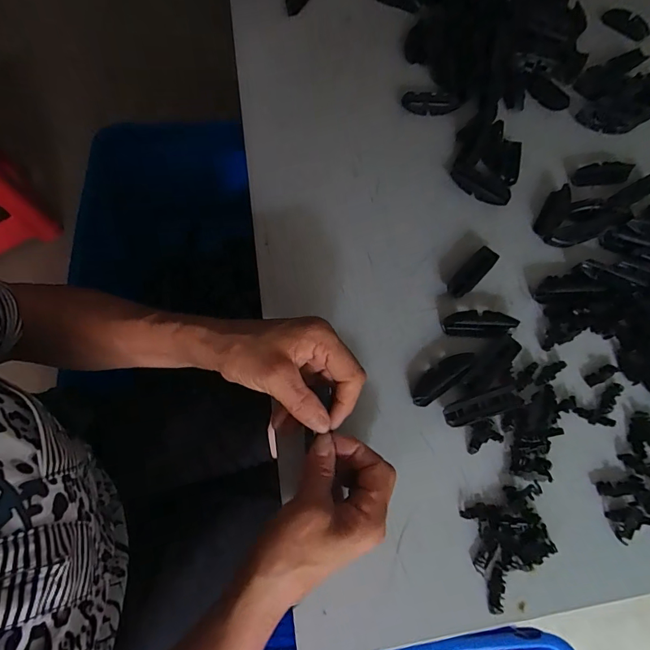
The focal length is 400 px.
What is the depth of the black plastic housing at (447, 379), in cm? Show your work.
Endpoints: (412, 399), (475, 354)
Actual size ~ 7.1 cm
Apparent size = sqrt((475 - 412)**2 + (399 - 354)**2) = 77 px
Depth = focal length * actual size / apparent size = 400 * 7.1 / 77 = 36.9 cm
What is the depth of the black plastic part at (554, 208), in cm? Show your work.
Endpoints: (568, 183), (540, 238)
Actual size ~ 6.9 cm
Apparent size = sqrt((568 - 540)**2 + (238 - 183)**2) = 62 px
Depth = focal length * actual size / apparent size = 400 * 6.9 / 62 = 44.5 cm
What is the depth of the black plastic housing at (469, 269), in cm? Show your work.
Endpoints: (491, 249), (449, 295)
Actual size ~ 6.4 cm
Apparent size = sqrt((491 - 449)**2 + (295 - 249)**2) = 62 px
Depth = focal length * actual size / apparent size = 400 * 6.4 / 62 = 41.3 cm
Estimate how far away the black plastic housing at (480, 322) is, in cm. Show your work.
Endpoints: (441, 322), (518, 325)
Actual size ~ 7.6 cm
Apparent size = sqrt((518 - 441)**2 + (325 - 322)**2) = 77 px
Depth = focal length * actual size / apparent size = 400 * 7.6 / 77 = 39.5 cm
